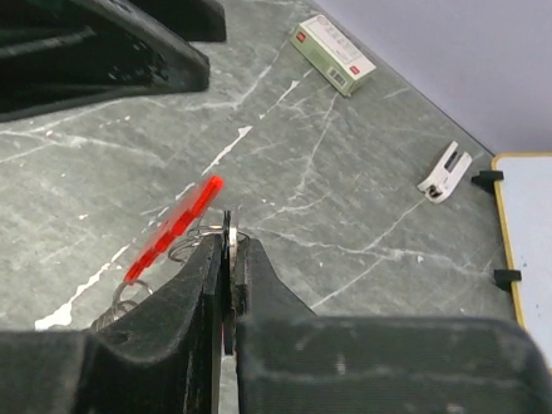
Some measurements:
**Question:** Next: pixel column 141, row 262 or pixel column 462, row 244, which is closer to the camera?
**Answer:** pixel column 141, row 262

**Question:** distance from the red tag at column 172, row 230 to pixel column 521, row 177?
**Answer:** 48.6 centimetres

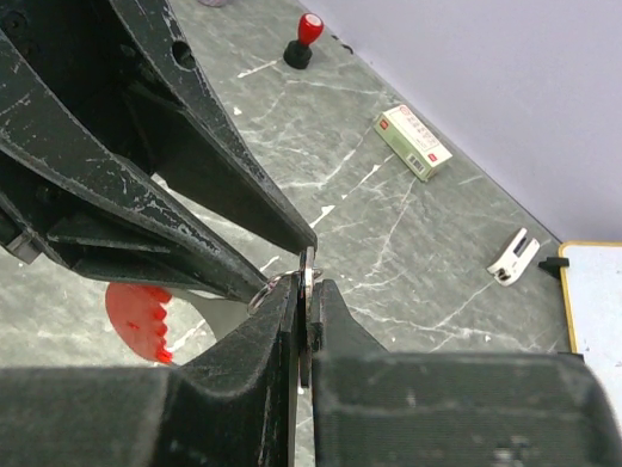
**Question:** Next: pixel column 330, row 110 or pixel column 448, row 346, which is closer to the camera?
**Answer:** pixel column 448, row 346

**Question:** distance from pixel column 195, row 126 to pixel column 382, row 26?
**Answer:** 68.6 centimetres

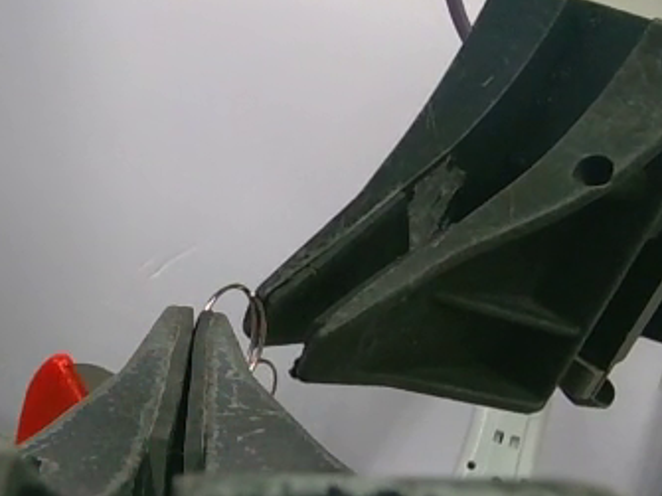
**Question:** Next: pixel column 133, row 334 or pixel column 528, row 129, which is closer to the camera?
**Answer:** pixel column 528, row 129

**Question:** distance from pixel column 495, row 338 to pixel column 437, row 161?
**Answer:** 4.8 centimetres

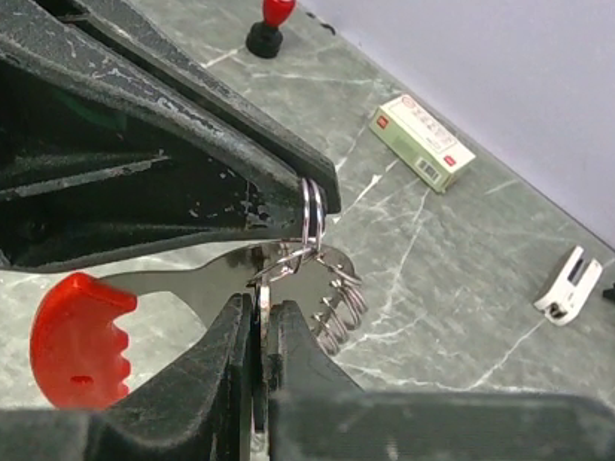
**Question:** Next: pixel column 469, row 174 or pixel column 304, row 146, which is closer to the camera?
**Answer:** pixel column 304, row 146

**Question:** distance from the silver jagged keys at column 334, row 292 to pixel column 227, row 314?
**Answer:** 3.0 centimetres

